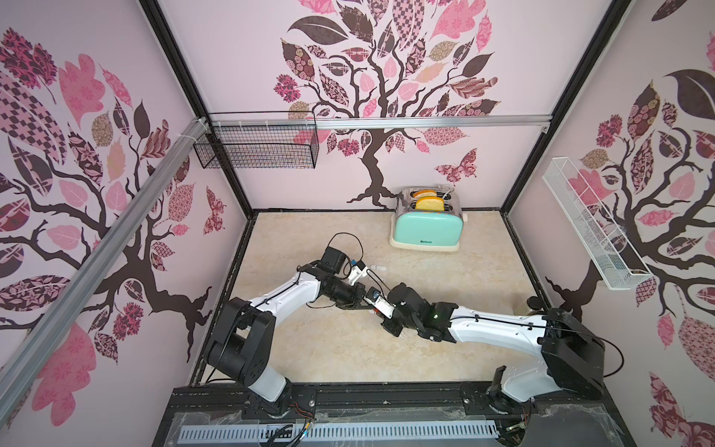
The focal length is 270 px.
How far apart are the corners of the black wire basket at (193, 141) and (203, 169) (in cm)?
8.6
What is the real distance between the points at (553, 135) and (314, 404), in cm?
117.7
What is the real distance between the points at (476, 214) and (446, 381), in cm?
72.6
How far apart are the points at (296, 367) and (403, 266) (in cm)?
50.9
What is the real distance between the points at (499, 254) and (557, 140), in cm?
45.6
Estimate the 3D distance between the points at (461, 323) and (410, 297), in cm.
12.1
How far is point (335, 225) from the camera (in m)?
1.191
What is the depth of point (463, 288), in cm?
98.6
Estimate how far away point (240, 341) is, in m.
0.475
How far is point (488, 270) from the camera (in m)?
1.031
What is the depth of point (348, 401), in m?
0.766
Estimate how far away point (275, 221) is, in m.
1.213
